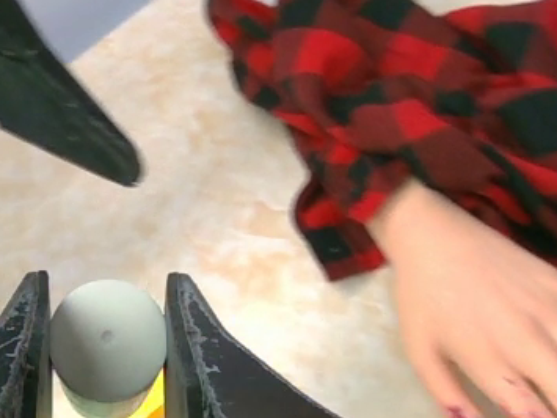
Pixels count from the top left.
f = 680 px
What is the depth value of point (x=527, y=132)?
15.8 inches
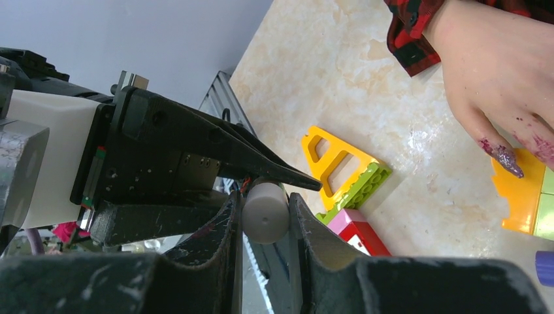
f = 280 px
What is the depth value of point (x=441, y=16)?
9.6 inches
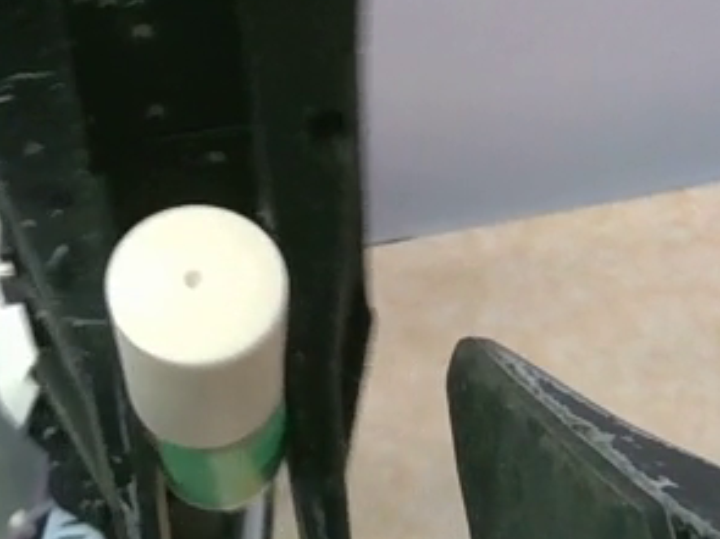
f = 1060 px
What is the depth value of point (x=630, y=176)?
30.8 inches
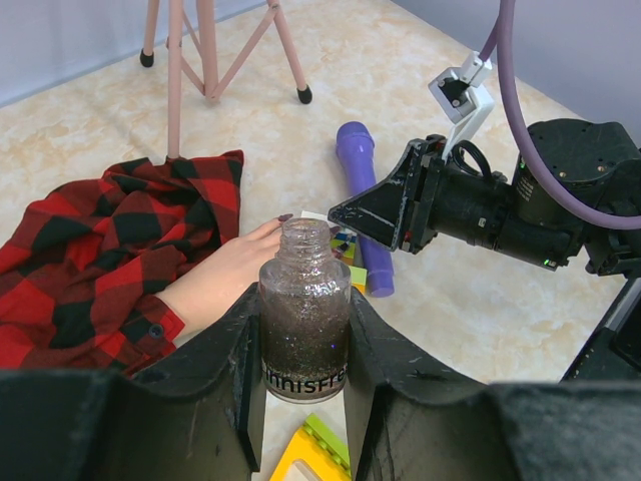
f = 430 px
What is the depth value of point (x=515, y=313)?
19.1 inches
